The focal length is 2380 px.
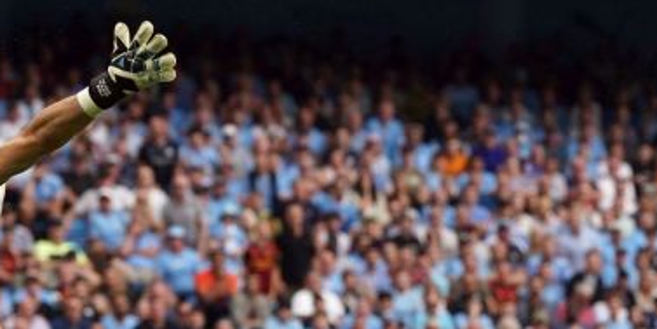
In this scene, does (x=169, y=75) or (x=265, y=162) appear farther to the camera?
(x=265, y=162)

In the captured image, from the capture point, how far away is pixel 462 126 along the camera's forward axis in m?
25.8

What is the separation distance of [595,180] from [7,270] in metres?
6.90

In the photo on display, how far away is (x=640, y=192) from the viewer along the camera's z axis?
2523cm

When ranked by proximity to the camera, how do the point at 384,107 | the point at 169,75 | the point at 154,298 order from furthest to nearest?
the point at 384,107, the point at 154,298, the point at 169,75

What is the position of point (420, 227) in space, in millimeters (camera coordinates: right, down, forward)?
(916, 622, 23556)

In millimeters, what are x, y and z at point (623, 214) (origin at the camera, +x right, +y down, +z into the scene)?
(3051, 523, 24575)

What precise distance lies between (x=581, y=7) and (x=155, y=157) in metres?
7.55

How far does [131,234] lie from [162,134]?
1550 millimetres

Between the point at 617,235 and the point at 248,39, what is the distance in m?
4.66

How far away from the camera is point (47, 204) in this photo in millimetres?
21949

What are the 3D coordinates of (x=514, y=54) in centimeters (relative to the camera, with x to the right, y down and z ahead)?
(216, -127, 2750)

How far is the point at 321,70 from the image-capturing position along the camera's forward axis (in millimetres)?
25867

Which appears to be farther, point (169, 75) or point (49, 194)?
point (49, 194)

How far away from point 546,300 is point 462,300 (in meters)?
0.92

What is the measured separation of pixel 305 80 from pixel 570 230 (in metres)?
3.40

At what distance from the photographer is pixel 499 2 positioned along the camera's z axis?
28.1 m

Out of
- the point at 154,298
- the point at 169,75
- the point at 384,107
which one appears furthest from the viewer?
the point at 384,107

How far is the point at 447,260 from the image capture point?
23324mm

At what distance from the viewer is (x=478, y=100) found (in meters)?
26.3

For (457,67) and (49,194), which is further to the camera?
(457,67)

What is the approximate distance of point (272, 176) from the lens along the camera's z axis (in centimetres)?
2357

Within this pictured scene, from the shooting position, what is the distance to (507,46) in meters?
27.7
